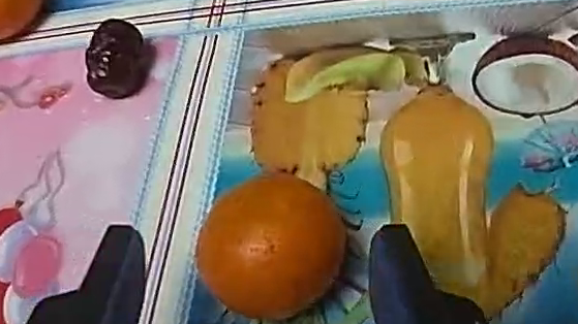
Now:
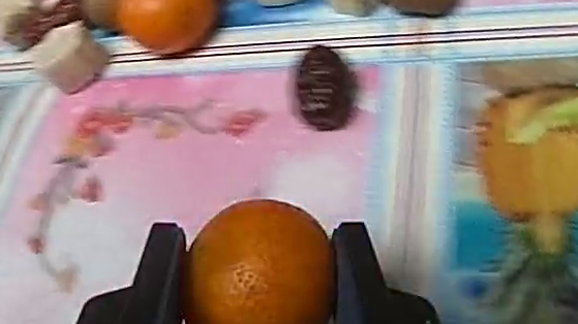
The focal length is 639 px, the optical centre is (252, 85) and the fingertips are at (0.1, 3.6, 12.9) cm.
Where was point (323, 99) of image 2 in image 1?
[104, 67]
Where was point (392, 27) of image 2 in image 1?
[196, 1]
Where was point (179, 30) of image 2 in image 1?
[5, 16]
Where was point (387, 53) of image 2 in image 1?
[188, 25]
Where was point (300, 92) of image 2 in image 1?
[90, 63]
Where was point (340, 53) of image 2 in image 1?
[141, 27]
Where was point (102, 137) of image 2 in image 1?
out of view
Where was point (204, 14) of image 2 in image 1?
[30, 1]
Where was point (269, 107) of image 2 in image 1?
[76, 81]
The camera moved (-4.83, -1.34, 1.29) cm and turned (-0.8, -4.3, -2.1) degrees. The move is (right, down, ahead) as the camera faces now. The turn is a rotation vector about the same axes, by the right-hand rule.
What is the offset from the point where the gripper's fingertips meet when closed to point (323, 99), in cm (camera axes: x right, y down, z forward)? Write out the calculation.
Same point in image 1: (104, 67)
Lens distortion: small
With the camera's turn undone = (104, 67) rotated by (0.8, 4.3, 2.1) degrees = (155, 54)
Shift in x = 155 - 323 = -168 px
Pixels from centre = 155 - 252 = -97 px
Depth = (focal length · move right - pixels from centre · move ahead) / shift = (639 · (-4.83) - (-97) · 1.29) / (-168) = (-3086.37 - (-125.13)) / (-168) = -2961.24 / (-168) = 17.6 cm
Right of the camera = (x - centre x) · depth / focal length = (323 - 252) · 17.6 / 639 = 2.0 cm
Down from the camera = (y - centre y) · depth / focal length = (99 - 85) · 17.6 / 639 = 0.4 cm
From the fingertips = (right, down, depth) - fingertips = (2.0, 0.4, 17.6) - (0.1, 3.6, 12.9) = (1.9, -3.2, 4.7) cm
Between the fingers? no
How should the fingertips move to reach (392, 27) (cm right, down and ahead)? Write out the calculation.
Same point in image 1: (196, 1)
Lens distortion: small
With the camera's turn undone = (196, 1) rotated by (0.8, 4.3, 2.1) degrees = (247, -9)
Shift in x = 247 - 392 = -145 px
Pixels from centre = 247 - 252 = -5 px
Depth = (focal length · move right - pixels from centre · move ahead) / shift = (639 · (-4.83) - (-5) · 1.29) / (-145) = (-3086.37 - (-6.45)) / (-145) = -3079.92 / (-145) = 21.2 cm
Right of the camera = (x - centre x) · depth / focal length = (392 - 252) · 21.2 / 639 = 4.6 cm
Down from the camera = (y - centre y) · depth / focal length = (27 - 85) · 21.2 / 639 = -1.9 cm
From the fingertips = (right, down, depth) - fingertips = (4.6, -1.9, 21.2) - (0.1, 3.6, 12.9) = (4.5, -5.5, 8.3) cm
Between the fingers? no
